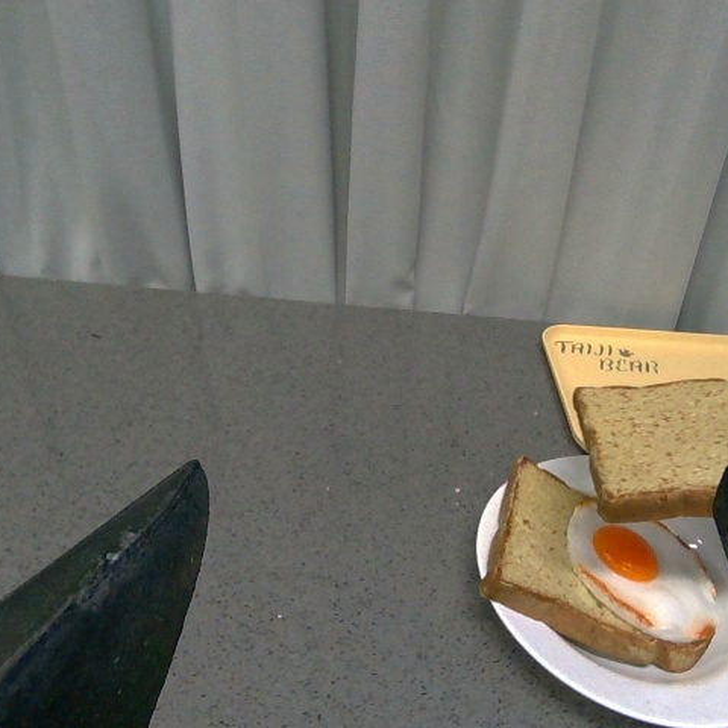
* **the slice at pixel [531, 577] range from camera (cm):** 36
* **the egg separation from fingertips (cm):** 32
* **the slice at pixel [531, 577] lateral offset from jaws (cm):** 7 to the right
